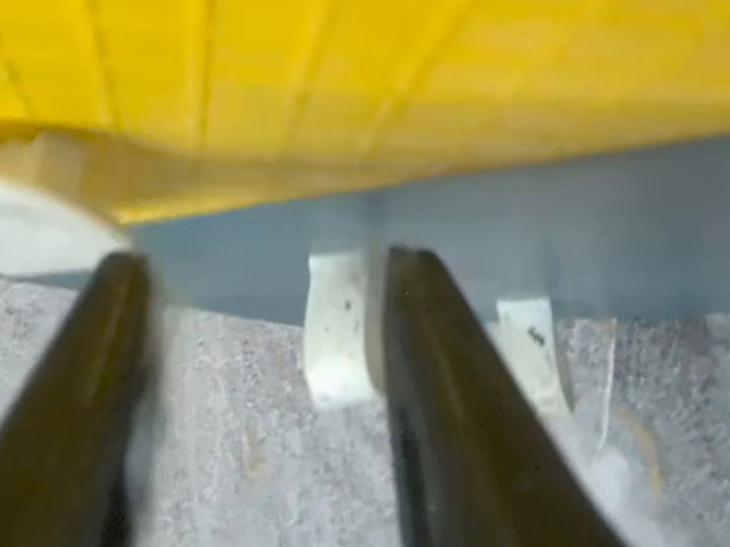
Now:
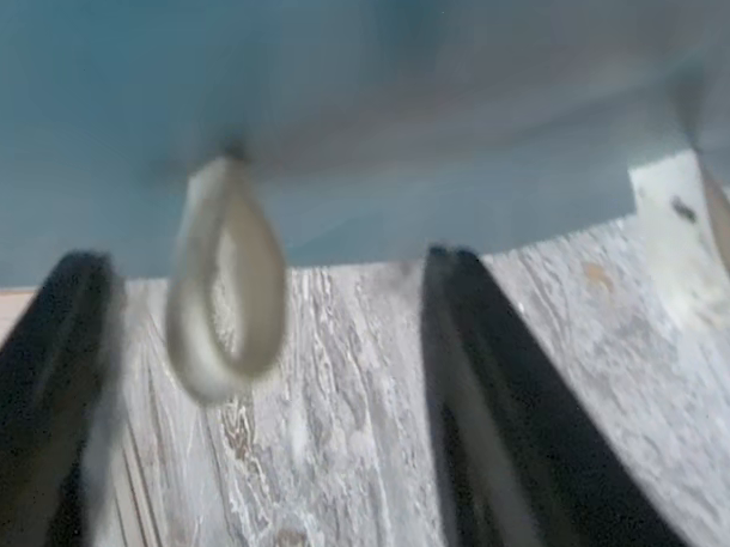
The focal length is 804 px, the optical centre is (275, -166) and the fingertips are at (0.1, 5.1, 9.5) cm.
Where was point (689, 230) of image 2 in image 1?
[538, 350]
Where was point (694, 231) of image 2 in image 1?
[542, 351]
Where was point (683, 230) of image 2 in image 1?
[534, 349]
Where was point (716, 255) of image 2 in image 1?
[554, 369]
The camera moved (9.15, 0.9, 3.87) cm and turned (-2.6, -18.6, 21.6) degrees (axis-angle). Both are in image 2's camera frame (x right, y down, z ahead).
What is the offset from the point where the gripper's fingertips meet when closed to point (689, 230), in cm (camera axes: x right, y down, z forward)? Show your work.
Match in image 1: (538, 350)
Lens distortion: small
With the camera's turn undone = (538, 350) rotated by (2.6, 18.6, -21.6) degrees = (1074, 198)
Disparity in x = 1074 - 689 = 385 px
Pixels from centre = 1074 - 275 = 799 px
Depth = (focal length * move right - pixels from centre * move ahead) / disparity = (804 * 9.15 - 799 * 3.87) / 385 = (7356.6 - 3092.13) / 385 = 4264.47 / 385 = 11.1 cm
Right of the camera ≈ 5.8 cm
Down from the camera ≈ 5.1 cm
From the fingertips = (right, down, depth) - fingertips = (5.8, 5.1, 11.1) - (0.1, 5.1, 9.5) = (5.7, 0.0, 1.6) cm
Is that point where the fingertips would close? no
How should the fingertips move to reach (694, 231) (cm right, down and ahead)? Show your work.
Match in image 1: (542, 351)
Lens distortion: small
With the camera's turn undone = (542, 351) rotated by (2.6, 18.6, -21.6) degrees = (1080, 198)
Disparity in x = 1080 - 694 = 386 px
Pixels from centre = 1080 - 275 = 805 px
Depth = (focal length * move right - pixels from centre * move ahead) / disparity = (804 * 9.15 - 805 * 3.87) / 386 = (7356.6 - 3115.35) / 386 = 4241.25 / 386 = 11.0 cm
Right of the camera ≈ 5.8 cm
Down from the camera ≈ 5.1 cm
From the fingertips = (right, down, depth) - fingertips = (5.8, 5.1, 11.0) - (0.1, 5.1, 9.5) = (5.7, 0.0, 1.5) cm
Is that point where the fingertips would close? no
